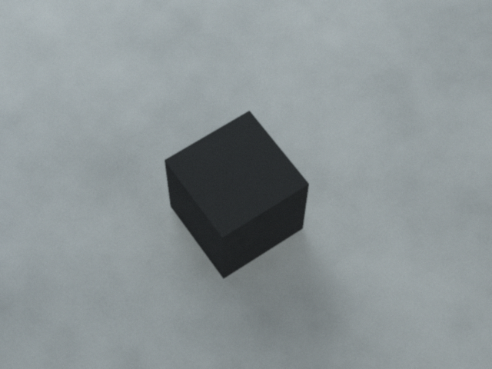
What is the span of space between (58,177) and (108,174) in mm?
25

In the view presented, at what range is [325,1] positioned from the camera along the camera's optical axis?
55.8cm

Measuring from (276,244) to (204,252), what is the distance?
0.035 m

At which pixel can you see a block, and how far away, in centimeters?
(237, 193), 44.8 centimeters

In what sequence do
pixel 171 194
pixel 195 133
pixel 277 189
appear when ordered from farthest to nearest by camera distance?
pixel 195 133 → pixel 171 194 → pixel 277 189

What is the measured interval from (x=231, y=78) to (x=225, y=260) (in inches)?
4.56

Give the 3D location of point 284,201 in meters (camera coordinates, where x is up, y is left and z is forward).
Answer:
(-0.008, -0.017, 0.449)

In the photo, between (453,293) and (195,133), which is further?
(195,133)

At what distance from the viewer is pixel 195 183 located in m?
0.450

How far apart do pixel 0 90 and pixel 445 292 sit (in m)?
0.252

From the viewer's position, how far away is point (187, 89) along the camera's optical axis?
52.9 centimetres

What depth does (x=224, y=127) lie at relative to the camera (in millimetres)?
464

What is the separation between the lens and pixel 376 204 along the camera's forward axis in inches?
19.63

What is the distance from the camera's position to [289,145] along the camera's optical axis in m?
0.514

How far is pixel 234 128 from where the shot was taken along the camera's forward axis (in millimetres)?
463

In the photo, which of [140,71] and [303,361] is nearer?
[303,361]

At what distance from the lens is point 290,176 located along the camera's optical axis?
0.452 m

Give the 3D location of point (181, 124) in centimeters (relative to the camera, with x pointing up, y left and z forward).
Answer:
(3.1, 3.3, 51.9)
